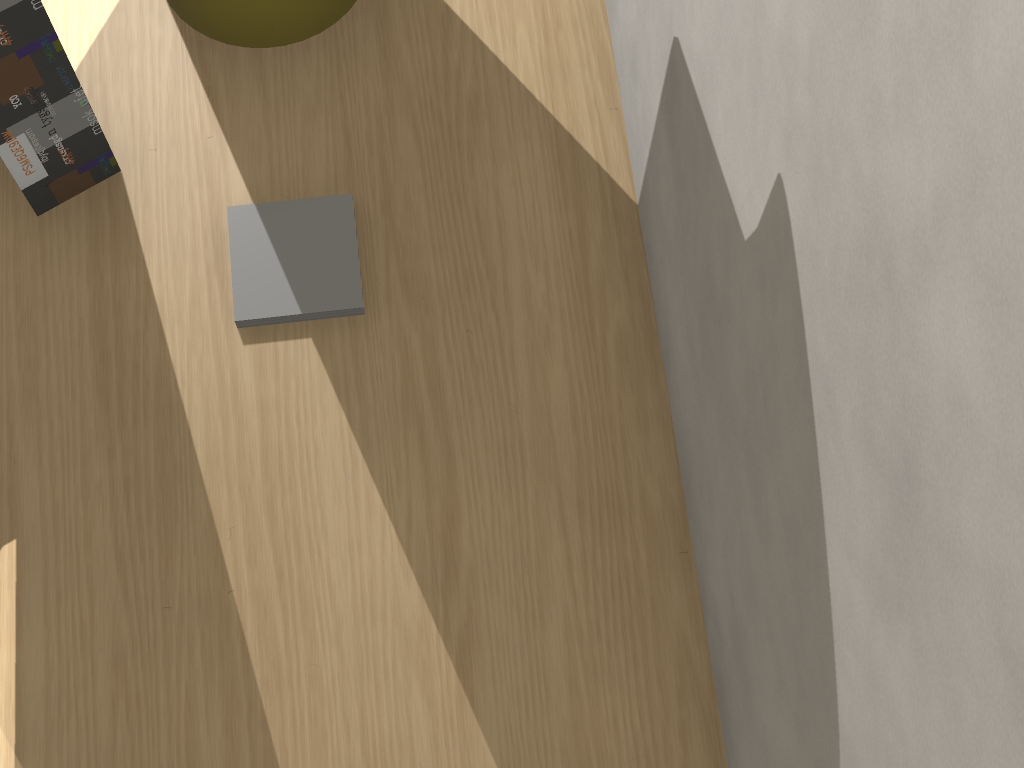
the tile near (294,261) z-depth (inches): 21
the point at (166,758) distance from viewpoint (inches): 19
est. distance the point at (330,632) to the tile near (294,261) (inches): 5
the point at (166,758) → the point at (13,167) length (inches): 8
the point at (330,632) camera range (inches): 20
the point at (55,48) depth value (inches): 19
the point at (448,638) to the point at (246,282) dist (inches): 6
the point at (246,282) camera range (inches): 21
